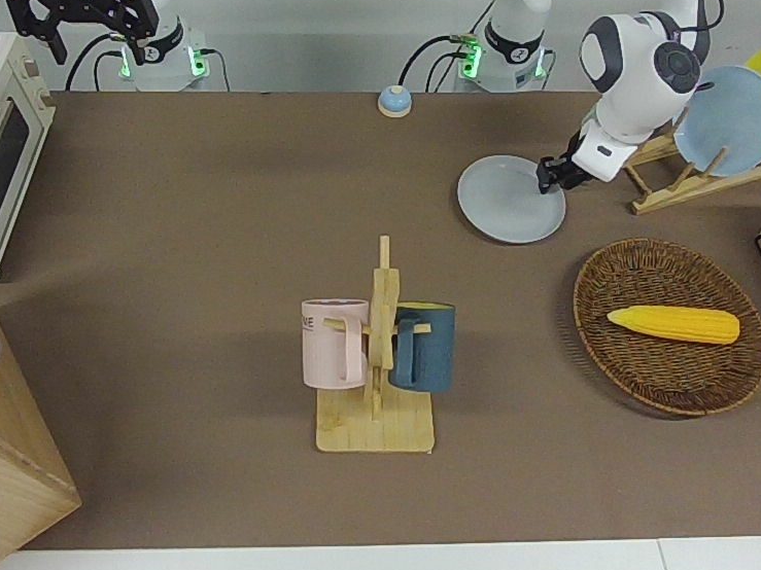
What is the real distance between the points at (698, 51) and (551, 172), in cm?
26.8
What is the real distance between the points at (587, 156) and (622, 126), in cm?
6.3
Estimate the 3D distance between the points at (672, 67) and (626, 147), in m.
0.14
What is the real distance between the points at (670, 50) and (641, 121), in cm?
10.0
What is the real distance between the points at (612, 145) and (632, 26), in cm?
16.8
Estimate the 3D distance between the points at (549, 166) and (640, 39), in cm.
25.0
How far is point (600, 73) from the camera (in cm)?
88.7
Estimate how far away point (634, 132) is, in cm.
89.0
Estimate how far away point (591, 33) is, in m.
0.90
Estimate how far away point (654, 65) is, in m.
0.81
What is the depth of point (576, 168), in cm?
103.1
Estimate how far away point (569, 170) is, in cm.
103.9
